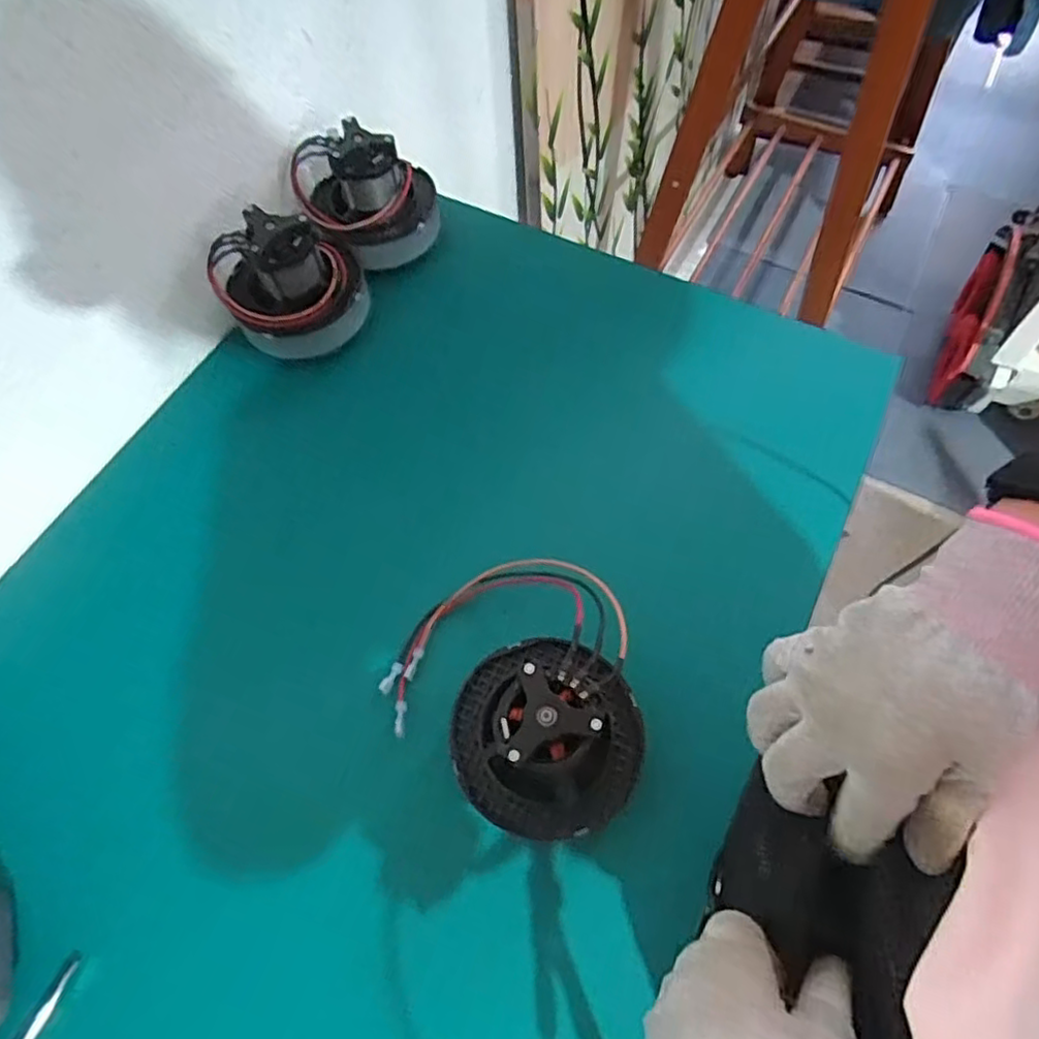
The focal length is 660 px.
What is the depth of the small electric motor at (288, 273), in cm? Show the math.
Opposite edges: (224, 232), (340, 349)
True size ≈ 15.2 cm
Apparent size = √((340 - 224)² + (349 - 232)²) = 165 px
Depth = focal length × true size / apparent size = 660 × 15.2 / 165 = 60.8 cm
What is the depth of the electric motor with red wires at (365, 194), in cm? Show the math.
Opposite edges: (309, 137), (423, 256)
True size ≈ 16.3 cm
Apparent size = √((423 - 309)² + (256 - 137)²) = 165 px
Depth = focal length × true size / apparent size = 660 × 16.3 / 165 = 65.2 cm
